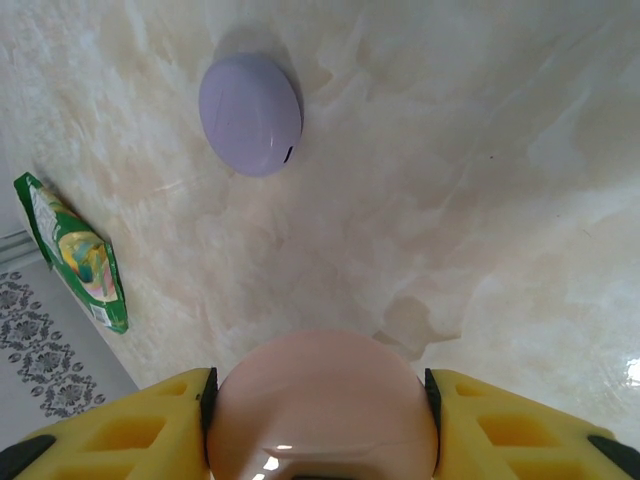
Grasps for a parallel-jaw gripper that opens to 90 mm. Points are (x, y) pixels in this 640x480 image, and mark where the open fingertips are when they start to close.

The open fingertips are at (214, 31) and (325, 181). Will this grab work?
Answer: Yes

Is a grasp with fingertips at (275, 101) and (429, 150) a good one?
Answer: No

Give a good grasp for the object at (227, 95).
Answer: [[237, 25], [286, 194]]

